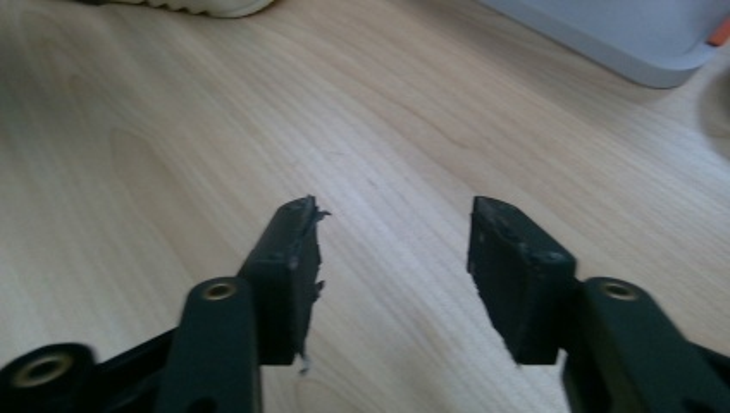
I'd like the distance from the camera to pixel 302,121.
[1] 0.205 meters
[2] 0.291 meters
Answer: [1] 0.205 meters
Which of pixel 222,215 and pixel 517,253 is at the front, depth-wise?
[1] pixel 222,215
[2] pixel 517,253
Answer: [2] pixel 517,253
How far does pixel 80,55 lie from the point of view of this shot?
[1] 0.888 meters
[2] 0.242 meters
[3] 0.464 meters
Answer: [2] 0.242 meters
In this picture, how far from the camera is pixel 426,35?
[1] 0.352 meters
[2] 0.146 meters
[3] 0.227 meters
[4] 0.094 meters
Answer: [3] 0.227 meters
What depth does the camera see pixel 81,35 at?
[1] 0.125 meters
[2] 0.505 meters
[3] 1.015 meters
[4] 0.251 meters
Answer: [4] 0.251 meters
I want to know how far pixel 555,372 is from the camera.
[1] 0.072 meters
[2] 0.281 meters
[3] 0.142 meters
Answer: [3] 0.142 meters
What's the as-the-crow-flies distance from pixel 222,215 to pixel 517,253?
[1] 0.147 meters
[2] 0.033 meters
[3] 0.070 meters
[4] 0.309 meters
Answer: [1] 0.147 meters
